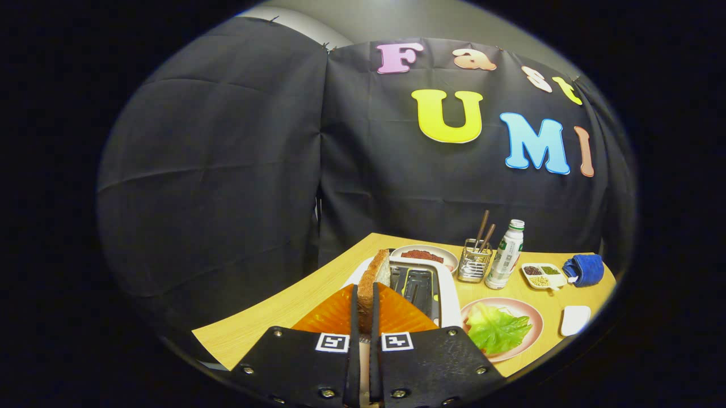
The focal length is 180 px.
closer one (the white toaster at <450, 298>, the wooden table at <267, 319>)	The white toaster.
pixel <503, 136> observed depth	560 millimetres.
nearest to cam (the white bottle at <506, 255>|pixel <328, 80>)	The white bottle at <506, 255>.
